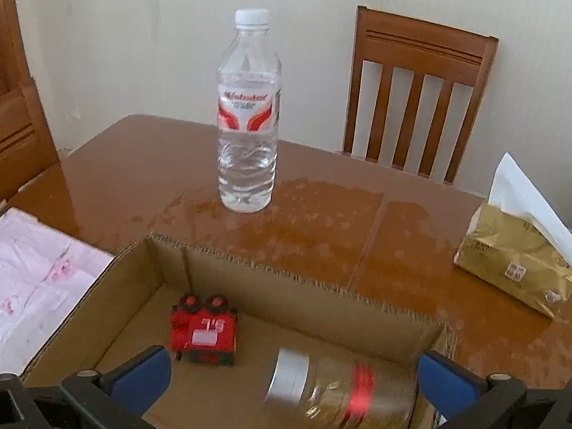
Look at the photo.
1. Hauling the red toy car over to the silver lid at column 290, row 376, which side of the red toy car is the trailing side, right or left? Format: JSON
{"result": "left"}
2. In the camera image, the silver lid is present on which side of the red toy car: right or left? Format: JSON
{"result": "right"}
